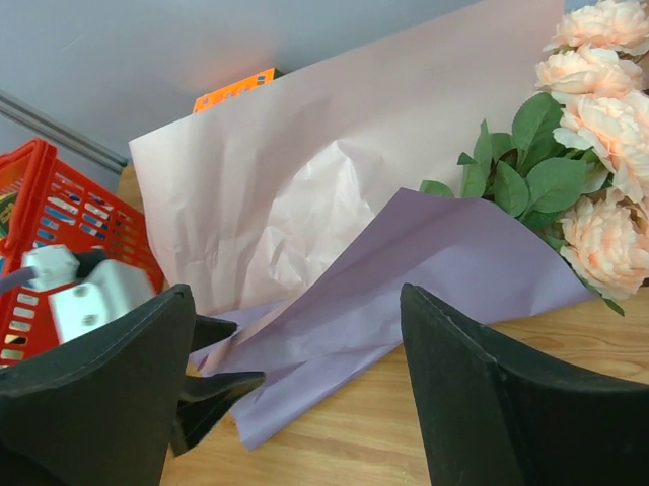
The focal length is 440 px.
> How far into the scene is the surface at <398, 30>, counting from the camera?
~52.3 centimetres.
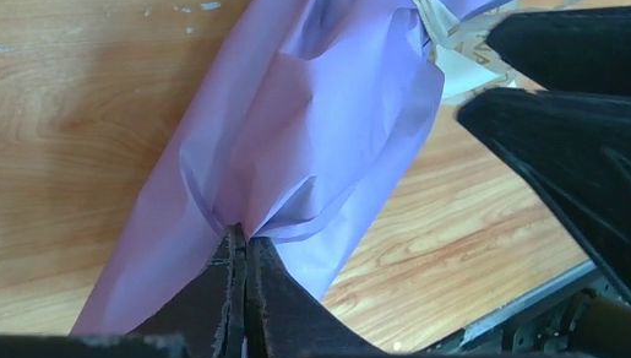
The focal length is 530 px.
> How far into the scene is the surface at <570, 159>, counting from the camera?
~15.0 centimetres.
